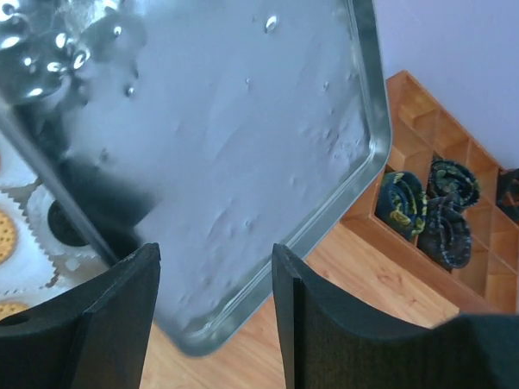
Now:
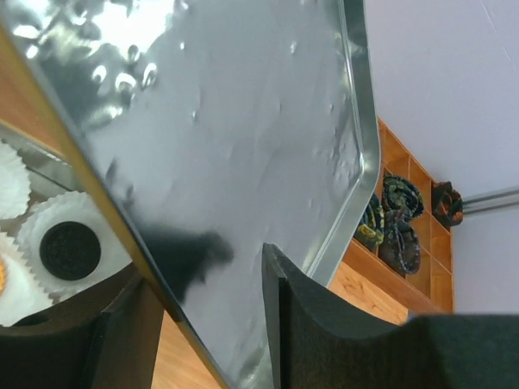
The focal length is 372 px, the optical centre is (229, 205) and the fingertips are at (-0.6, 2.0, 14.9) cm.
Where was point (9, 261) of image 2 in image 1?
[21, 225]
